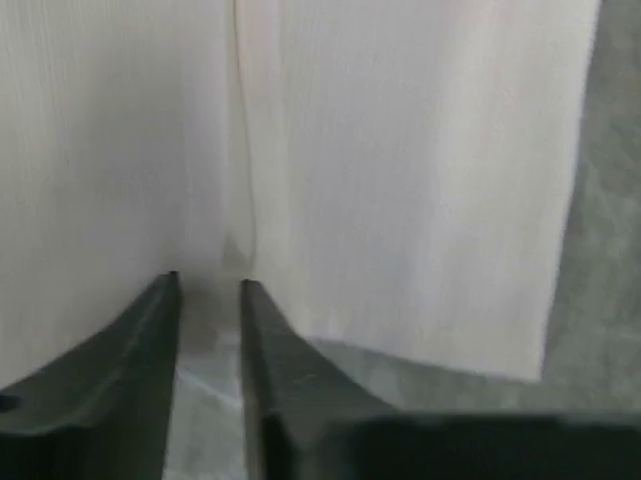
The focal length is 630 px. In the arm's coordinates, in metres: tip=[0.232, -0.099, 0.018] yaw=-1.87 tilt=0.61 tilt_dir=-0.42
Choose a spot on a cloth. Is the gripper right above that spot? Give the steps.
Cloth: at (287, 58)
Spot straight below the gripper: (207, 277)
Offset right in the picture ≈ 0.019 m
Offset up in the picture ≈ 0.055 m
Picture right, in the arm's axes = (cos(yaw), sin(yaw)) = (cos(-1.87), sin(-1.87)) = (-0.295, -0.956)
Picture up, in the arm's axes = (-sin(yaw), cos(yaw)) = (0.956, -0.295)
Move = offset right * picture right + offset up * picture up = 0.019 * (-0.295, -0.956) + 0.055 * (0.956, -0.295) = (0.047, -0.034) m
Goal = tip + move = (0.232, -0.099) + (0.047, -0.034) = (0.279, -0.133) m
Length of the move = sqrt(0.047^2 + (-0.034)^2) = 0.058 m
Lined up (within 0.02 m)? 0.058 >= 0.02, so no
